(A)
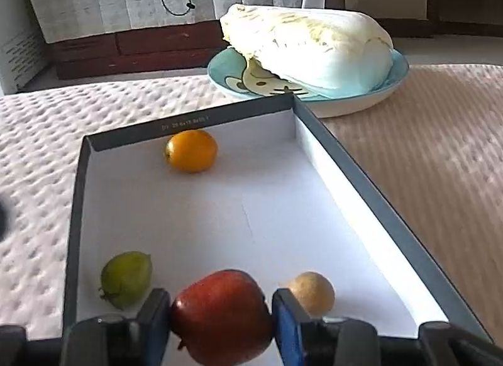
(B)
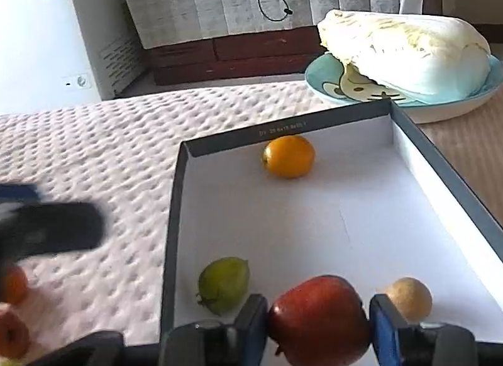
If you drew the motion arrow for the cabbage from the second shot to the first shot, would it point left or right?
Left
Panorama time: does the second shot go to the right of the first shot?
No
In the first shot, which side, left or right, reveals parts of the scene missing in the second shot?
Right
